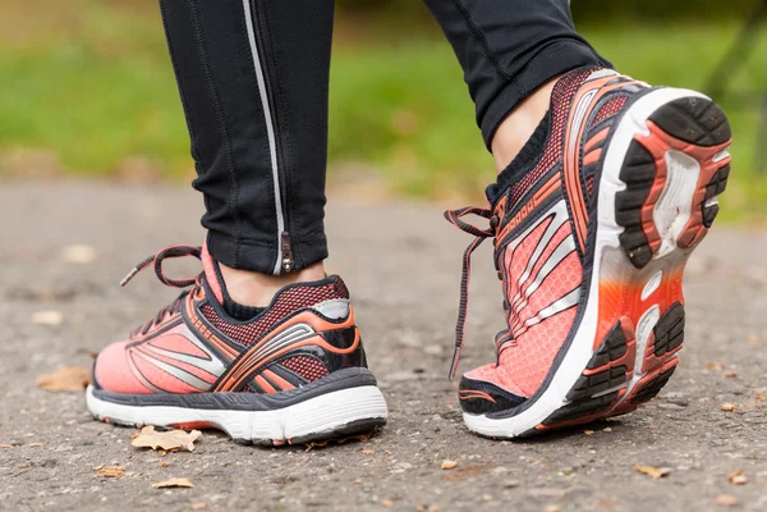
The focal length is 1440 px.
Question: What's the depth of the shoe with visible sole seen at column 595, row 254 in this frame?
Answer: ~99.7 centimeters.

Question: What's the as-the-crow-flies distance from the shoelace seen at column 467, row 268 to the shoe with visible sole seen at column 595, row 254?
Answer: ~14.2 centimeters.

Question: Jaw opening for the shoelace seen at column 467, row 268?
Answer: ~0.6 centimeters.

Question: Tell me the actual length of the shoe sole seen at column 635, row 263.
Answer: ~24.3 centimeters.

